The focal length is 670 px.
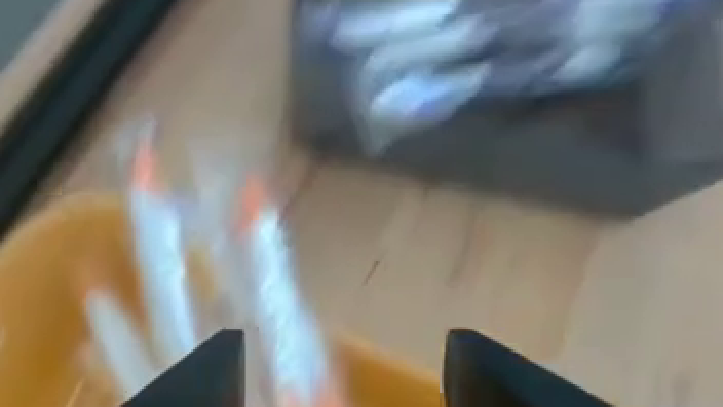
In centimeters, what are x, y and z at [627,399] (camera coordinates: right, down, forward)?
(11.0, 8.2, 28.4)

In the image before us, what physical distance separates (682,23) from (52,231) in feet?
0.93

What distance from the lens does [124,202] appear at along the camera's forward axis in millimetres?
183

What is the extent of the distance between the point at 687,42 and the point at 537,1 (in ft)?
0.25

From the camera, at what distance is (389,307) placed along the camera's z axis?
10.91 inches

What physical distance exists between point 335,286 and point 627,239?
0.14m

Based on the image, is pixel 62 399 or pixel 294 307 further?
pixel 62 399

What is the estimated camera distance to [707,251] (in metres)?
0.32

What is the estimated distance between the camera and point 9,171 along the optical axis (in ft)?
0.83

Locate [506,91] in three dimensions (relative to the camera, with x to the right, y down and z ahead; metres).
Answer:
(0.058, -0.045, 0.282)

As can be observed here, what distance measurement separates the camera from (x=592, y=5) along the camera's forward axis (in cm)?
31.0

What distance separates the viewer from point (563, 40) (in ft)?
0.99

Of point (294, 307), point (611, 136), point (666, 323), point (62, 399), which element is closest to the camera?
point (294, 307)

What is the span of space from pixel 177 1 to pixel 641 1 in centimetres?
21.2

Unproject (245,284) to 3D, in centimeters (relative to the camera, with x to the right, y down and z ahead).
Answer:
(-3.5, 2.4, 19.5)

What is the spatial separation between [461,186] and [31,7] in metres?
1.14

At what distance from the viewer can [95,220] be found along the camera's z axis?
7.27 inches

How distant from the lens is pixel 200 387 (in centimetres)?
7.8

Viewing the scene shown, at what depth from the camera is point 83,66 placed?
277 millimetres

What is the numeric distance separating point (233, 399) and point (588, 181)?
0.771 ft

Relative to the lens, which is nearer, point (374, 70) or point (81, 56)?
point (374, 70)

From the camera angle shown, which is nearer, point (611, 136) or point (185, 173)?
point (185, 173)

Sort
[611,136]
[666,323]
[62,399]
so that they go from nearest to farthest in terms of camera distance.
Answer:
[62,399] < [666,323] < [611,136]
